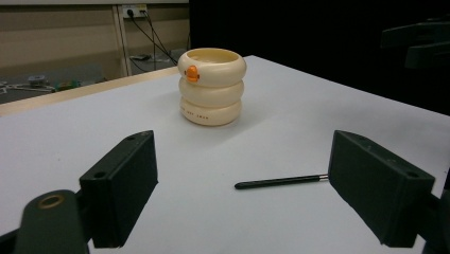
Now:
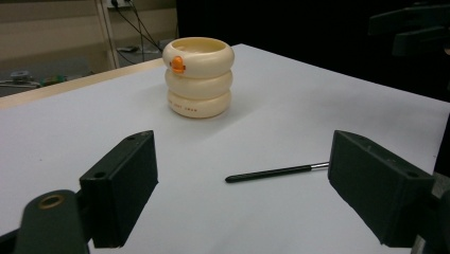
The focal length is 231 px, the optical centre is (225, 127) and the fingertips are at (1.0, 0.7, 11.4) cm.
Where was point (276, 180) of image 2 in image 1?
[284, 188]
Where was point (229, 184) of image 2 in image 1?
[236, 191]
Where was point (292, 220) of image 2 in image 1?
[299, 228]
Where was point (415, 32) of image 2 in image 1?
[429, 45]
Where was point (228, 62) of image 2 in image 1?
[240, 73]
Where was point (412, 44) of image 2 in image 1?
[425, 58]
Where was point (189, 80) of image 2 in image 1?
[202, 89]
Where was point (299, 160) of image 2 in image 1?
[308, 170]
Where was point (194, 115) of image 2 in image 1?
[206, 123]
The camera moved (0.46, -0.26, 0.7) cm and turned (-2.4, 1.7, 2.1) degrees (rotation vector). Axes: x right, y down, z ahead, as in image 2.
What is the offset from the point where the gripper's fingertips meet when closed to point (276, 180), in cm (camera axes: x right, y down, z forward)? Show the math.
Match in image 1: (284, 188)
Lens distortion: small
Without the rotation = (284, 188) rotated by (2.4, -1.7, -2.1) degrees = (278, 175)
Shift in y = 175 - 180 = -5 px, too small to triangulate
Depth ~ 25.8 cm
Right of the camera = (x - centre x) * depth / focal length = (276 - 225) * 25.8 / 231 = 5.7 cm
Down from the camera = (y - centre y) * depth / focal length = (180 - 127) * 25.8 / 231 = 5.9 cm
From the fingertips = (right, down, depth) - fingertips = (5.7, 5.9, 25.8) - (1.0, 0.7, 11.4) = (4.7, 5.2, 14.4) cm
Between the fingers? no
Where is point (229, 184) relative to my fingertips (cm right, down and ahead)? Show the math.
Match in image 1: (236, 191)
Lens distortion: small
Without the rotation = (236, 191) rotated by (2.4, -1.7, -2.1) degrees = (231, 180)
Shift in y = 180 - 184 = -4 px, too small to triangulate
Depth ~ 24.8 cm
Right of the camera = (x - centre x) * depth / focal length = (229 - 225) * 24.8 / 231 = 0.4 cm
Down from the camera = (y - centre y) * depth / focal length = (184 - 127) * 24.8 / 231 = 6.1 cm
From the fingertips = (right, down, depth) - fingertips = (0.4, 6.1, 24.8) - (1.0, 0.7, 11.4) = (-0.6, 5.4, 13.4) cm
Between the fingers? no
